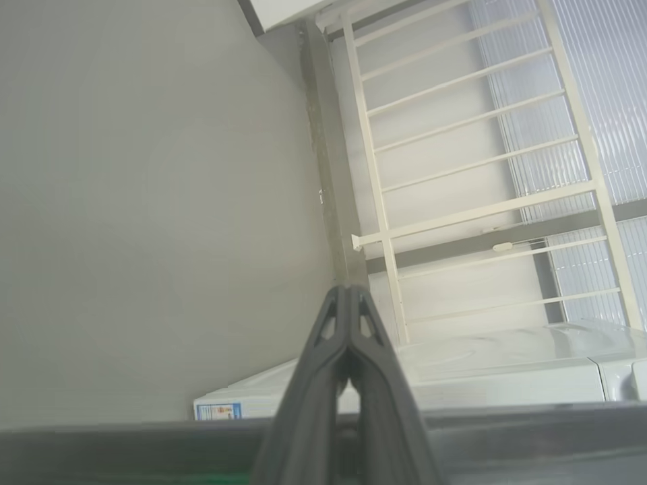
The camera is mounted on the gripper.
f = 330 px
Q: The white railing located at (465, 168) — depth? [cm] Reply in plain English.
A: The range from the camera to the white railing located at (465, 168) is 110.0 centimeters.
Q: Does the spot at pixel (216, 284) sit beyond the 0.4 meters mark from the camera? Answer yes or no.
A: Yes
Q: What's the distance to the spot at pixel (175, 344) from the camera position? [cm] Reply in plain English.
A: Seen from the camera, the spot at pixel (175, 344) lies at a depth of 67.2 centimeters.
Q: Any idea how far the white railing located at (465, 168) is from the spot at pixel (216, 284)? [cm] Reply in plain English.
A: Going straight from the white railing located at (465, 168) to the spot at pixel (216, 284) covers 87.8 centimeters.
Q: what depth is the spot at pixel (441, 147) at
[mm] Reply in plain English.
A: The spot at pixel (441, 147) sits 1137 millimeters from the camera.
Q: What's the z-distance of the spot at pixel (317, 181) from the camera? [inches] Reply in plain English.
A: Looking through the camera, the spot at pixel (317, 181) is about 54.8 inches away.
